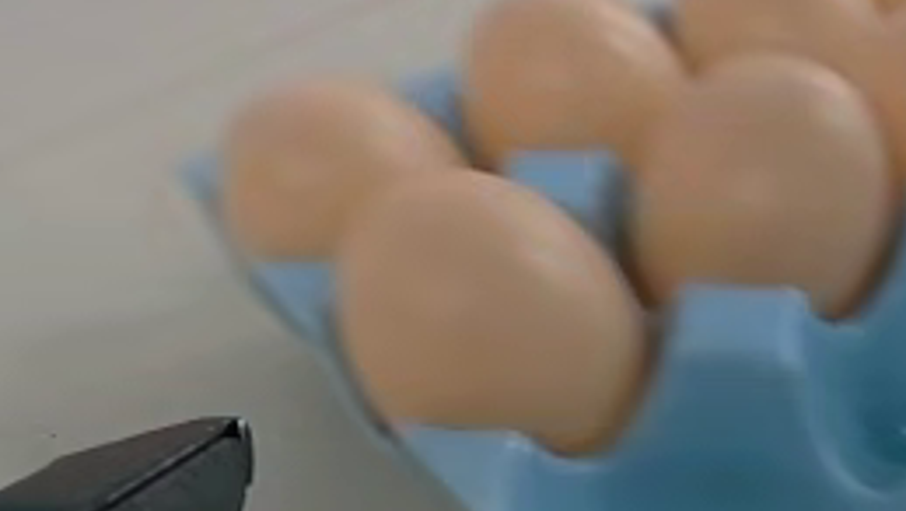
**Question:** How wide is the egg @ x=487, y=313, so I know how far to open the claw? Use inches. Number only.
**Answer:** 1.7

